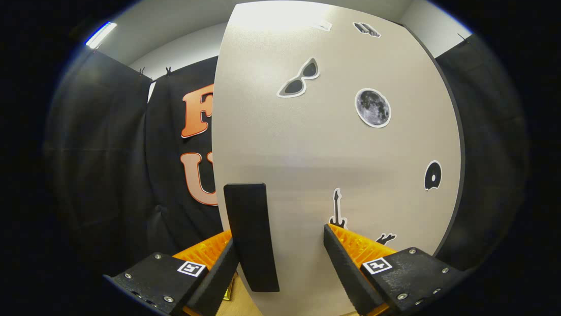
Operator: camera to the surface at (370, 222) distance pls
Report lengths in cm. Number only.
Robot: 14.2
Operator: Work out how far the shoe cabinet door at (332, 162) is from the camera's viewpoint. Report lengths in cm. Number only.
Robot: 13.9
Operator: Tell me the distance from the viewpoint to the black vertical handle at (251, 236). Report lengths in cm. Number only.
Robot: 11.5
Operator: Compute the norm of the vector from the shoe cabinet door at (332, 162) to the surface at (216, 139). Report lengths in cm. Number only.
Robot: 10.2
